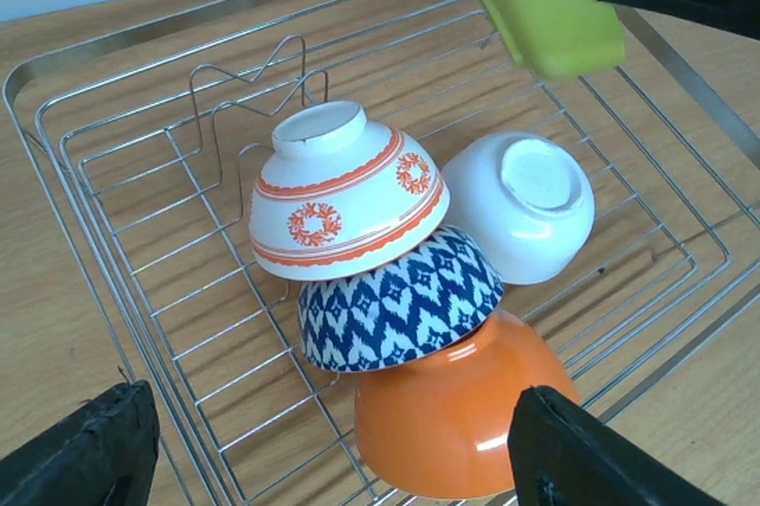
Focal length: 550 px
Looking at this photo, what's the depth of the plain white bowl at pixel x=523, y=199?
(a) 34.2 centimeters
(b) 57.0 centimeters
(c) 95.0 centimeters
a

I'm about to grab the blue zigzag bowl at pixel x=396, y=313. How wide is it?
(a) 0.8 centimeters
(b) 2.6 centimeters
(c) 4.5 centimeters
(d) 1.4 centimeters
c

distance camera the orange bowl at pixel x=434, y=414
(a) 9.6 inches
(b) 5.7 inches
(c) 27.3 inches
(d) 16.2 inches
a

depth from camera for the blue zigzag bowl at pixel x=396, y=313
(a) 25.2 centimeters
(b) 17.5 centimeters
a

